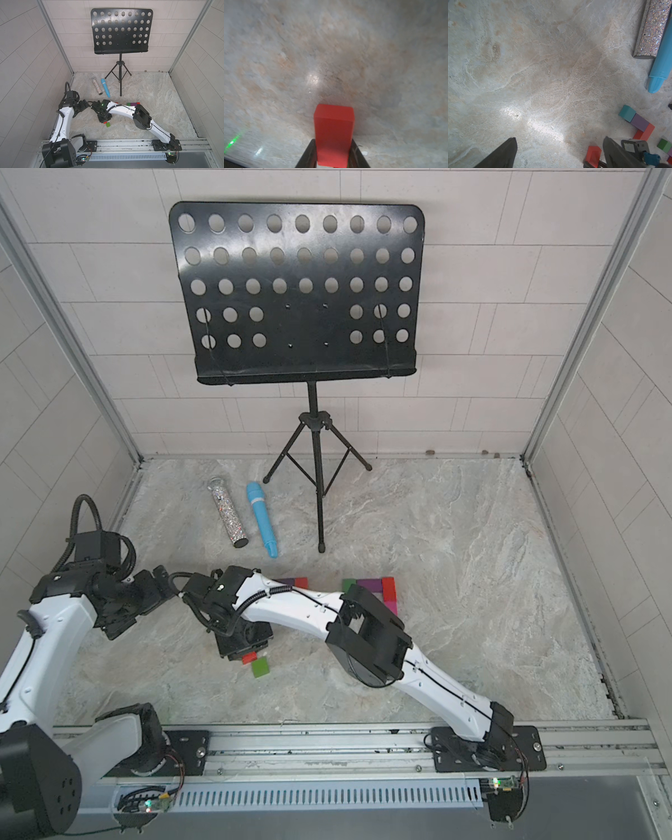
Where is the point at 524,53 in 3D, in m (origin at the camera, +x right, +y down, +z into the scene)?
(-0.062, -0.050, 0.168)

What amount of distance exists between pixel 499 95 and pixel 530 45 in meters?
0.100

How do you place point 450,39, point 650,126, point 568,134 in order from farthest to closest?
point 650,126, point 568,134, point 450,39

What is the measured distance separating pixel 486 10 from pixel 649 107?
0.414 m

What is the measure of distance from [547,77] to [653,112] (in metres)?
0.316

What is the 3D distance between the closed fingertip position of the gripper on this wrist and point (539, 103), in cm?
10.2

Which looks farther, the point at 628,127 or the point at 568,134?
the point at 628,127

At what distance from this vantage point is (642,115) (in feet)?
0.835

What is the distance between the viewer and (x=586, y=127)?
0.712 ft

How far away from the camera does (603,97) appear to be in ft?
0.715

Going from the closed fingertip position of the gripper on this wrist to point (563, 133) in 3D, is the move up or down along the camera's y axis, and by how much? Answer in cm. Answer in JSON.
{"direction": "down", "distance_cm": 5.0}

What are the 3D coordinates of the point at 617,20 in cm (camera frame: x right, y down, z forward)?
(12.1, -12.4, 20.1)

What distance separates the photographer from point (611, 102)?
22.4 centimetres

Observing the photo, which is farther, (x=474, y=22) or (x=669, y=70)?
(x=669, y=70)

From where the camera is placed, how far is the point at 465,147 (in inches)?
6.28

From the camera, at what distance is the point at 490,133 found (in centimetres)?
16.7

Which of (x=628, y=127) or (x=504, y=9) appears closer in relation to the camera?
(x=504, y=9)

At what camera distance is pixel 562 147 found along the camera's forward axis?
20.8cm

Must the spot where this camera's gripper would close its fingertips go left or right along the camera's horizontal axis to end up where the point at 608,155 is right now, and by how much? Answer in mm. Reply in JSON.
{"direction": "right", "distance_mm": 42}

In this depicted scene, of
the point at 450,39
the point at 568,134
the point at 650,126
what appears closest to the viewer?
the point at 450,39

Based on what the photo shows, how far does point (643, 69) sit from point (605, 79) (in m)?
0.110

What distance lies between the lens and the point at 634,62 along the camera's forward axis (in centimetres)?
22.5

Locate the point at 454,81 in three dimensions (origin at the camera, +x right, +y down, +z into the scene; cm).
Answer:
(-16.7, -0.4, 15.0)

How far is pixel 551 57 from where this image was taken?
17.9 centimetres

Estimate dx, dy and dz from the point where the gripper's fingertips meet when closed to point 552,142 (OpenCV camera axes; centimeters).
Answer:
(-1.7, 6.5, 10.5)

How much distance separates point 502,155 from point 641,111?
1.052 ft

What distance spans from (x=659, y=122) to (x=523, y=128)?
1.257ft
